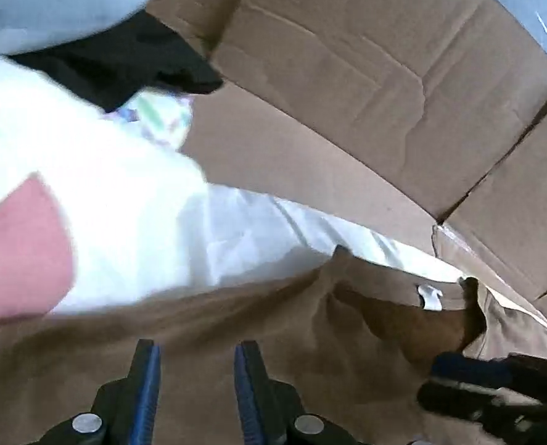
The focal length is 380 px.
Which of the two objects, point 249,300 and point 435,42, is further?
point 435,42

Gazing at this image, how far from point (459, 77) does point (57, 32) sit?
13.02 inches

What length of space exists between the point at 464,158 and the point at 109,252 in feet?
1.196

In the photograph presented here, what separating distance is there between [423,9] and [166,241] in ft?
0.951

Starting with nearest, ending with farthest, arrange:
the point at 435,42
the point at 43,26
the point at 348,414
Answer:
the point at 43,26
the point at 348,414
the point at 435,42

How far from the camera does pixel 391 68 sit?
0.328 metres

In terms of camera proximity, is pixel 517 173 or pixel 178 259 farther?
pixel 517 173

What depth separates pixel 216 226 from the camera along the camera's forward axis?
21.8cm

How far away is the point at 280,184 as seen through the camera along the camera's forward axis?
301 millimetres

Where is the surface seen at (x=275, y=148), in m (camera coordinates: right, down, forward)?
(0.003, -0.063, 0.321)

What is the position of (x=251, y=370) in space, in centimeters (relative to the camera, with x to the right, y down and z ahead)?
(-0.5, 4.1, 10.0)

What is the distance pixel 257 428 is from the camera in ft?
0.257

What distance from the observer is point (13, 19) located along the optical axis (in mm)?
120

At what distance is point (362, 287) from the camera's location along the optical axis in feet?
0.822

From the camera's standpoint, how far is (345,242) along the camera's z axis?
0.289 meters

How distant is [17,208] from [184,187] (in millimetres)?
103

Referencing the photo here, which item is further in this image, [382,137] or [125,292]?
[382,137]

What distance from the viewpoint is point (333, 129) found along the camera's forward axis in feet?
1.257

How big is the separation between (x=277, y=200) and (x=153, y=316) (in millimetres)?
145

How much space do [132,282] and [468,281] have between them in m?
0.328

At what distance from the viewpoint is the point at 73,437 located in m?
0.061

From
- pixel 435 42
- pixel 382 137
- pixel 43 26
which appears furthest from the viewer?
pixel 382 137

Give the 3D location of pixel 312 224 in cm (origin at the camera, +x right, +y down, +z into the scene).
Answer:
(2.9, 0.2, 27.8)
